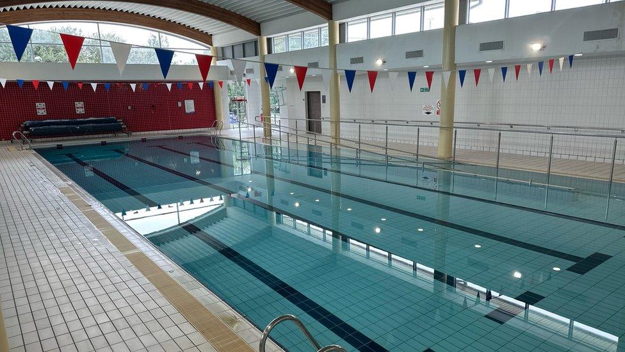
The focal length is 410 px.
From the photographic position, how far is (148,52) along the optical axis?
53.6 feet

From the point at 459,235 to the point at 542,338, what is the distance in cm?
206

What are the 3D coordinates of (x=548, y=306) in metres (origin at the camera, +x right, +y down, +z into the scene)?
(1.87, 1.03, 3.23)

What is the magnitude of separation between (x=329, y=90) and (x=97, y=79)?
26.2 ft

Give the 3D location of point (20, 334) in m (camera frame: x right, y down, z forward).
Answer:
(-1.88, 1.02, 2.63)

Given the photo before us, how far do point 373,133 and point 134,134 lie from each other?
9.60 metres

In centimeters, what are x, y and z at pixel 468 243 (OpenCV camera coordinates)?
(174, 75, 457)

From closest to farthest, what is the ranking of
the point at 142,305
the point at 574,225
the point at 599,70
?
1. the point at 142,305
2. the point at 574,225
3. the point at 599,70

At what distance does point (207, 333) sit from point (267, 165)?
694 cm

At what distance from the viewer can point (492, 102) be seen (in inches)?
391

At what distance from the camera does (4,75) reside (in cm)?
1229

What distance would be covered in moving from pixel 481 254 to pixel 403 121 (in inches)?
316

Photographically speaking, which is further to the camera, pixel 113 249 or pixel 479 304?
pixel 113 249

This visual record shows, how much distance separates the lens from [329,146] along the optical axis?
39.4 feet

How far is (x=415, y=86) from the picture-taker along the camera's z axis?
11570mm

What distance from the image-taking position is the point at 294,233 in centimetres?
505

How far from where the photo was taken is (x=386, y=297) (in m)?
3.44

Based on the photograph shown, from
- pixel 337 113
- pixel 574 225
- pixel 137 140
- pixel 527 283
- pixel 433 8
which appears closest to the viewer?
pixel 527 283

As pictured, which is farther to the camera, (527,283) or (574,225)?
(574,225)

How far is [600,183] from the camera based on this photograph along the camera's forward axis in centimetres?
656

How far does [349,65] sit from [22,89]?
11479 mm

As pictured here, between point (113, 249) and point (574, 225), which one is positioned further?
point (574, 225)

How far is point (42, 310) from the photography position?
2.94 meters
